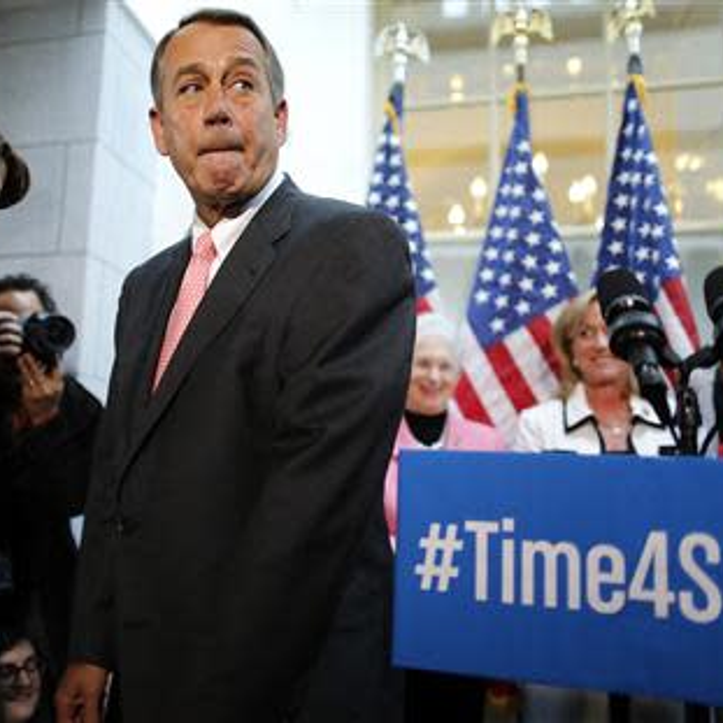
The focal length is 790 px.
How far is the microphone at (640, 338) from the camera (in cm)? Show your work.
Opposite edges: (626, 269), (665, 425)
True size across the line of sight ≈ 25.4 cm
Size in the image = √((665 - 626)² + (425 - 269)²) = 161 px
Depth = focal length × true size / size in the image = 790 × 25.4 / 161 = 124.6 cm
